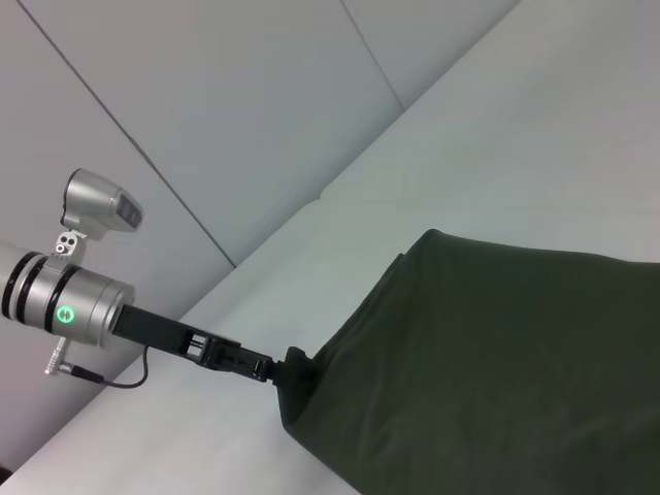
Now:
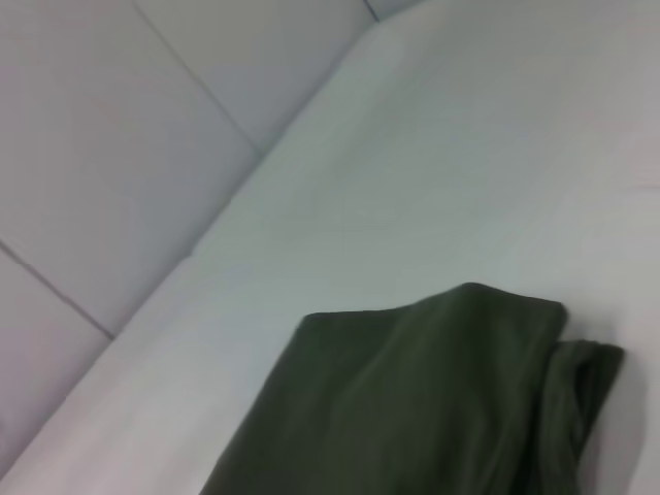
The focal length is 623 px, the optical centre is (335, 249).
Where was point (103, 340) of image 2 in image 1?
[228, 267]
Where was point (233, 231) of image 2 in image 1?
[366, 184]
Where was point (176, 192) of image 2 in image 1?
[314, 135]
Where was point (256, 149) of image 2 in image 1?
[398, 101]
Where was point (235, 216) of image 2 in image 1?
[369, 168]
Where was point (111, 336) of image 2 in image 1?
[234, 265]
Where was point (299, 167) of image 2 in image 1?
[444, 128]
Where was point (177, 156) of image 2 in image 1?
[321, 99]
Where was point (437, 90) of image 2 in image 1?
[619, 64]
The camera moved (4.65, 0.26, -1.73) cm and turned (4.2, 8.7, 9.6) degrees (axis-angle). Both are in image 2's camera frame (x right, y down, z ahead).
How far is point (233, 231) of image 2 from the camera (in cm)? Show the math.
Same point in image 1: (366, 184)
Lens distortion: small
Without the rotation = (366, 184) rotated by (-4.2, -8.7, -9.6) degrees = (264, 233)
Disparity in x = 264 - 233 = 31 px
Pixels from centre = 264 - 335 = -71 px
Depth = (focal length * move right - pixels from centre * move ahead) / disparity = (623 * 4.65 - (-71) * (-1.73)) / 31 = (2896.95 - 122.83) / 31 = 2774.12 / 31 = 89.5 cm
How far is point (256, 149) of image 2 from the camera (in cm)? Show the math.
Same point in image 1: (398, 101)
Lens distortion: small
Without the rotation = (398, 101) rotated by (-4.2, -8.7, -9.6) degrees = (282, 148)
Disparity in x = 282 - 256 = 26 px
Pixels from centre = 282 - 335 = -53 px
Depth = (focal length * move right - pixels from centre * move ahead) / disparity = (623 * 4.65 - (-53) * (-1.73)) / 26 = (2896.95 - 91.69) / 26 = 2805.26 / 26 = 107.9 cm
